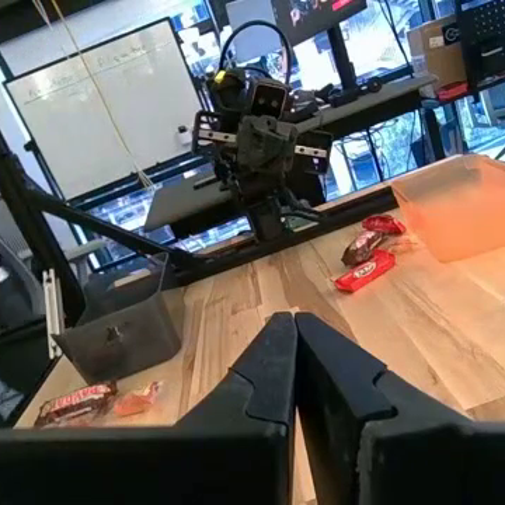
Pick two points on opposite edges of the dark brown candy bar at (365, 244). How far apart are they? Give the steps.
Actual size ≈ 6.5 cm
Endpoints: (346, 264), (379, 231)
Size in pixels = √((379 - 346)² + (264 - 231)²) = 47 px
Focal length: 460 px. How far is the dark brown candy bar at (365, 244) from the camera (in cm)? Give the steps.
Distance = focal length · actual size / size in pixels = 460 · 6.5 / 47 = 63.6 cm
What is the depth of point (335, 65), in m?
1.48
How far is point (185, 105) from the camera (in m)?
3.10
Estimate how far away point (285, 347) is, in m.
0.08
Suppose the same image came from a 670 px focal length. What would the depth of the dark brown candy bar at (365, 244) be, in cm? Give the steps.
Distance = focal length · actual size / size in pixels = 670 · 6.5 / 47 = 92.7 cm
